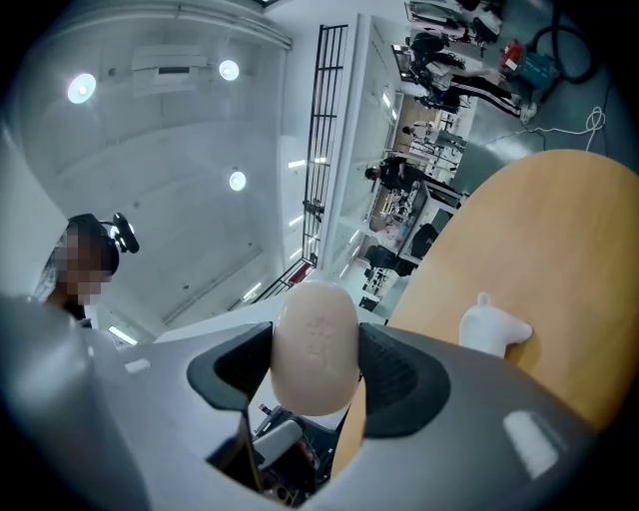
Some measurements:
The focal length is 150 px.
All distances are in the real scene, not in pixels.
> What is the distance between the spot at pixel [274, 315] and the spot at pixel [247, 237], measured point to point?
11.1 feet
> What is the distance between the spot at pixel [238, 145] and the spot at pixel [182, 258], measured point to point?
11.8 feet
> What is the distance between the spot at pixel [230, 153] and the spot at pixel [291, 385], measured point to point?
16.1 feet
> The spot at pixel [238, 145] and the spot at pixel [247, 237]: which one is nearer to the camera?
The spot at pixel [238, 145]
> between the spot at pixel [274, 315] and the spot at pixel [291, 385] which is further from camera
The spot at pixel [274, 315]
